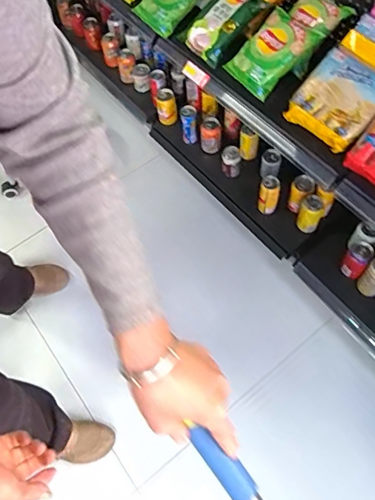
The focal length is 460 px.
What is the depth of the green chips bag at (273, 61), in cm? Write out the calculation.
Endpoints: (245, 90), (307, 28)
Physical size ~ 23.2 cm
Size in pixels = sqrt((307 - 245)**2 + (90 - 28)**2) = 88 px
Distance from the camera = focal length * physical size / size in pixels = 460 * 23.2 / 88 = 121.3 cm
